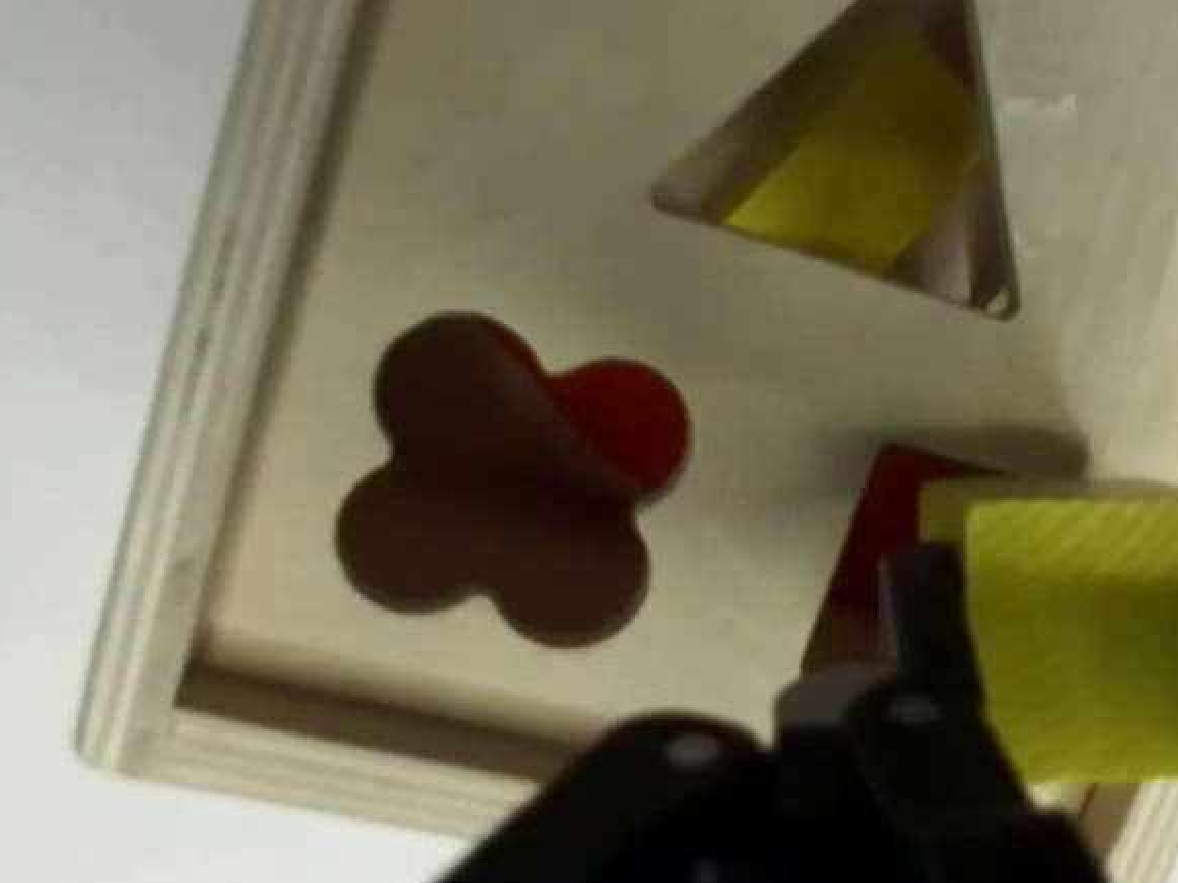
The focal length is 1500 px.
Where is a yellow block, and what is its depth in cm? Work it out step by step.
Position in the image: (1103, 580)
Opposite edges: (1102, 496), (1102, 781)
Apparent span = 781 - 496 = 285 px
Actual span ≈ 3.1 cm
Depth = focal length · actual span / apparent span = 1500 · 3.1 / 285 = 16.3 cm
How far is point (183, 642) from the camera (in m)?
0.171
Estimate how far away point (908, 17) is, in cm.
17.7
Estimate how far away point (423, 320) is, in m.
0.176
